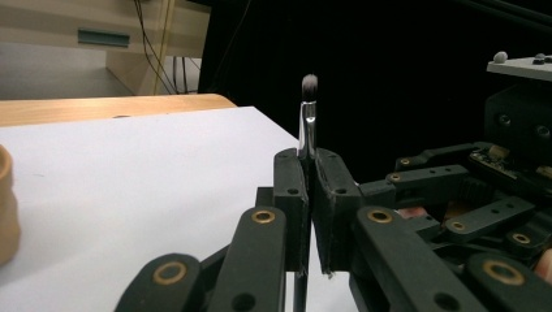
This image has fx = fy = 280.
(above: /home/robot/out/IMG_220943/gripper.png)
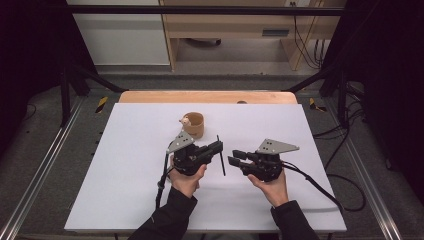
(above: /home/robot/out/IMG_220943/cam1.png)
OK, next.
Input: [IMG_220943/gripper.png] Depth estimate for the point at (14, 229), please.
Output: ~8in
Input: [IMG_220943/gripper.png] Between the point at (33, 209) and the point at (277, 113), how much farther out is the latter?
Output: ~49in
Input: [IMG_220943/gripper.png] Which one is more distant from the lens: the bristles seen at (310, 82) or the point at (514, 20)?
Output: the point at (514, 20)
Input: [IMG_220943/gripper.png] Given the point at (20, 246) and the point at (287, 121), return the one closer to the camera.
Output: the point at (20, 246)
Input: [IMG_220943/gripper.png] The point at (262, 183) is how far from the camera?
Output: ~15in
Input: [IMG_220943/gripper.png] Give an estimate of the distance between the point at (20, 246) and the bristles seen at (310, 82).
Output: ~10in
